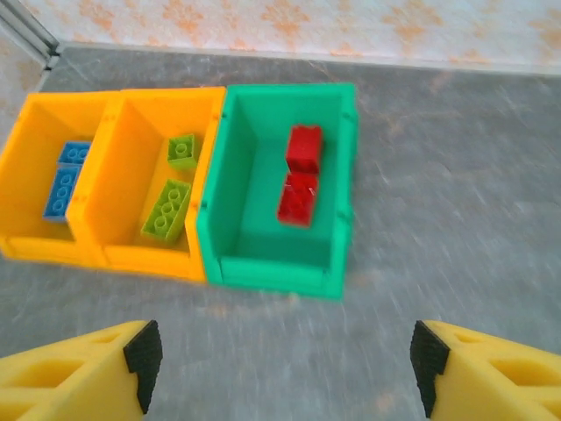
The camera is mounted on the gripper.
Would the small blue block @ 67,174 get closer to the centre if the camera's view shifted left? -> yes
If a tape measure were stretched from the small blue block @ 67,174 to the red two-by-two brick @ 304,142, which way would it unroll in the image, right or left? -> right
